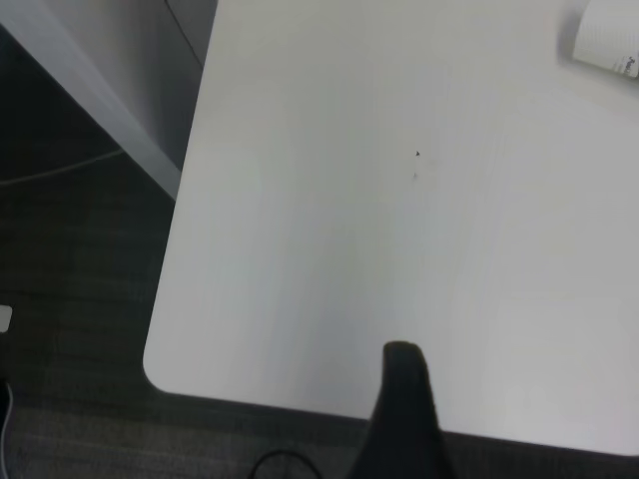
camera to point [470, 161] distance pls
Tell me briefly. Answer: Approximately 54.9 cm.
Tell me the distance from the viewpoint to point [553, 195]. Tell me briefly. Answer: Depth: 52.9 cm.
Depth to point [15, 380], please. Tell me briefly. Answer: Roughly 139.3 cm from the viewpoint.
Need the camera-distance difference: point [170, 458] minus point [315, 183]. Tell me briefly. Answer: Point [170, 458] is 72.4 cm farther back.
